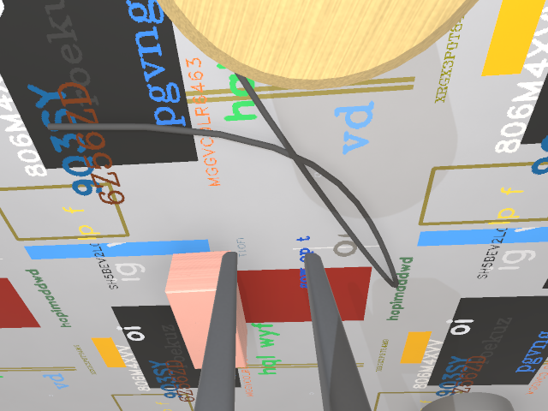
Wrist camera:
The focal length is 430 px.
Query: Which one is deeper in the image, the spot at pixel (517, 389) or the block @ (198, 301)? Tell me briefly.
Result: That would be the spot at pixel (517, 389).
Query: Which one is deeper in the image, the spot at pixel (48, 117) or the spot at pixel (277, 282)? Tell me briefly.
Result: That would be the spot at pixel (277, 282).
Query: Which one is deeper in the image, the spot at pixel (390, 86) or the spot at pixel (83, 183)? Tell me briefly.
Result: That would be the spot at pixel (83, 183).
